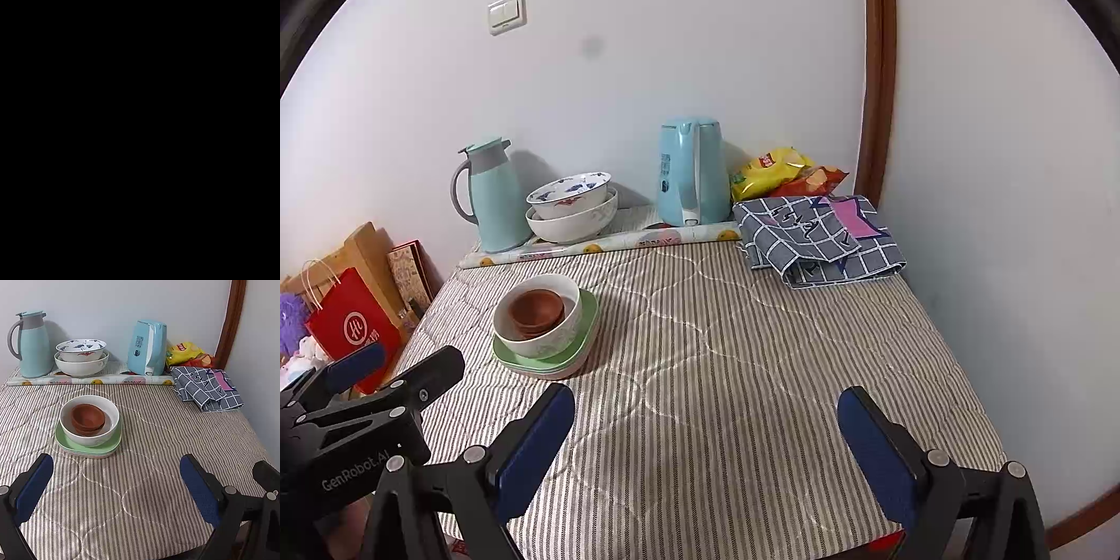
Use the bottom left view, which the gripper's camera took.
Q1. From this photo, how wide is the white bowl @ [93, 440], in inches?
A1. A grasp on the white bowl @ [93, 440] requires a jaw opening of about 4.7 inches.

